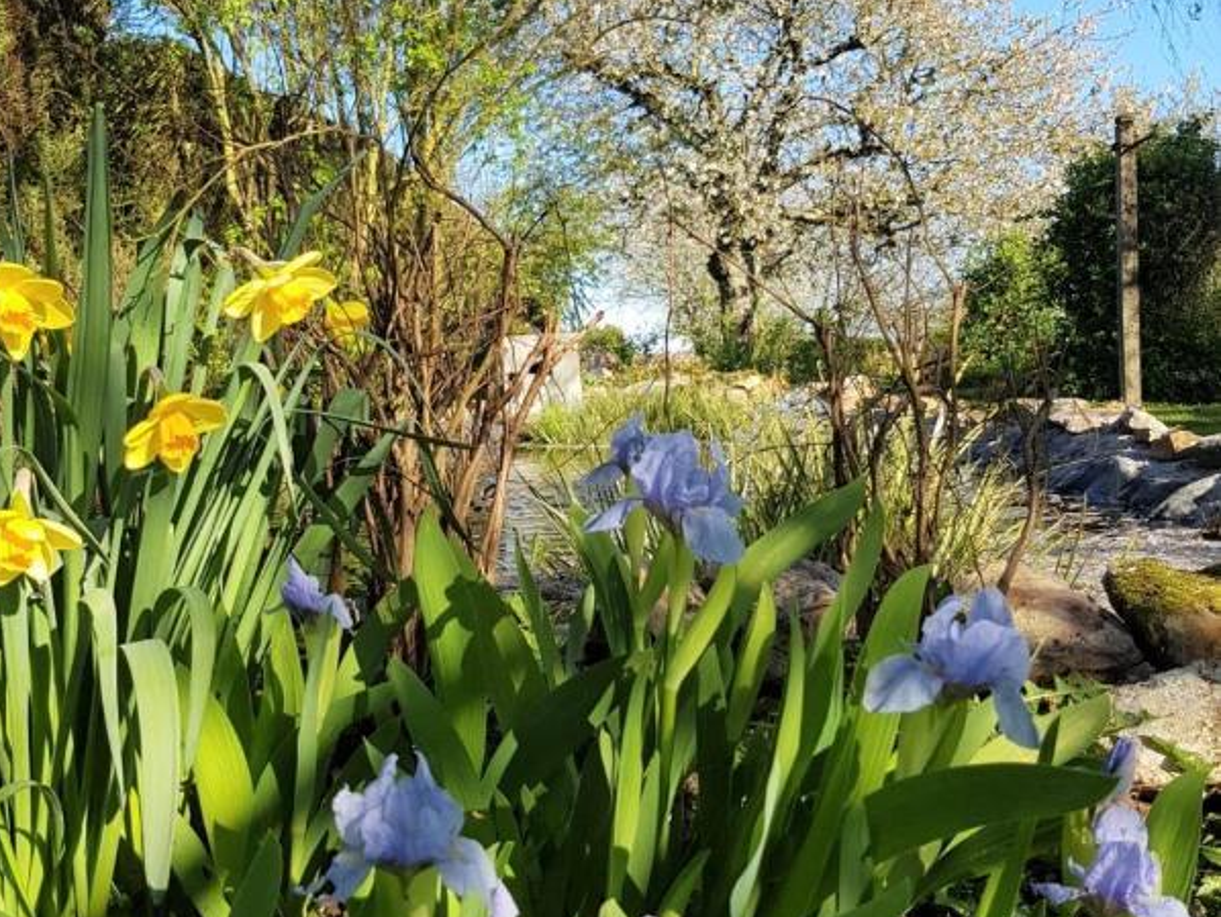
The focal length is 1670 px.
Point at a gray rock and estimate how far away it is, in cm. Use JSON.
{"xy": [1070, 630], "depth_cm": 276.8}
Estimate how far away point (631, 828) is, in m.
1.37
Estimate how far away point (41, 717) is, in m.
1.62
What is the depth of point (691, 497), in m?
1.38
